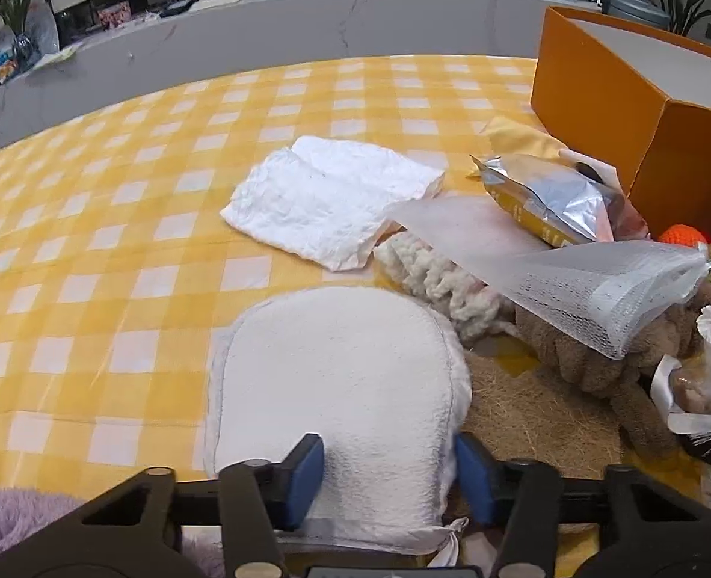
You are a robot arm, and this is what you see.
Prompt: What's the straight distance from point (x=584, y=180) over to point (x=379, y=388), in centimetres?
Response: 14cm

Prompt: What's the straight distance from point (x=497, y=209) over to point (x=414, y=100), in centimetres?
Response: 23cm

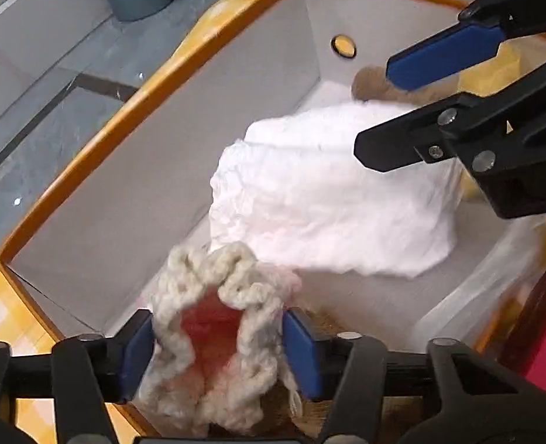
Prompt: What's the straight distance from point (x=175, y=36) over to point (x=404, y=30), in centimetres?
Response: 115cm

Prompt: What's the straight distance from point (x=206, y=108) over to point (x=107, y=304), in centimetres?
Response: 14cm

